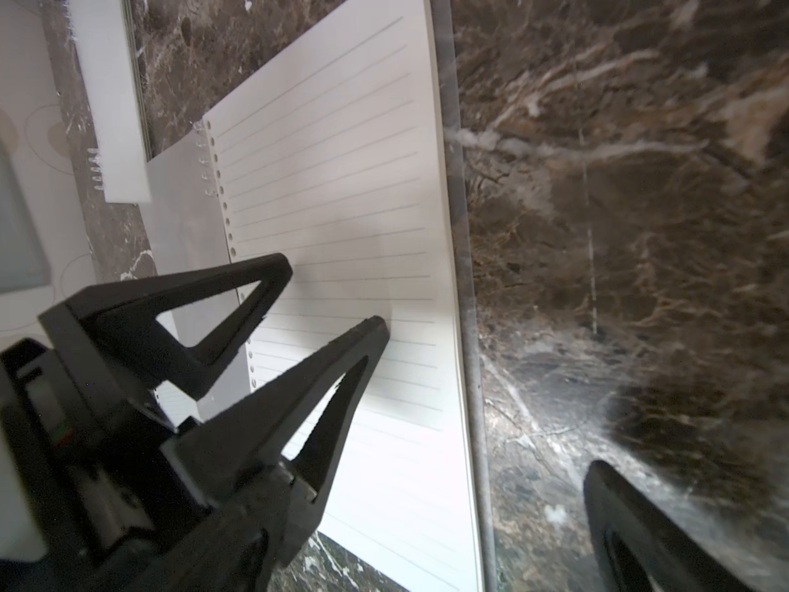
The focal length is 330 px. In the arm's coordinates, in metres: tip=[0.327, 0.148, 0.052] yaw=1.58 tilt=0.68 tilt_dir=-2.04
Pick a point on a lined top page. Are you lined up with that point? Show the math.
Lined top page: pixel (325, 134)
Going straight down, the gripper lands at: (499, 417)
Gap right in the picture: about -0.095 m
Gap up in the picture: about 0.110 m
Picture right, in the arm's axes = (cos(yaw), sin(yaw)) = (cos(1.58), sin(1.58)) = (-0.009, 1.000)
Picture up, in the arm's axes = (-sin(yaw), cos(yaw)) = (-1.000, -0.009)
Move = gap right * picture right + gap up * picture up = -0.095 * (-0.009, 1.000) + 0.110 * (-1.000, -0.009) = (-0.109, -0.096) m
Target = tip + move = (0.327, 0.148) + (-0.109, -0.096) = (0.218, 0.052) m
Length of the move = sqrt((-0.109)^2 + (-0.096)^2) = 0.145 m
Lined up (within 0.02 m)? 0.145 >= 0.02, so no
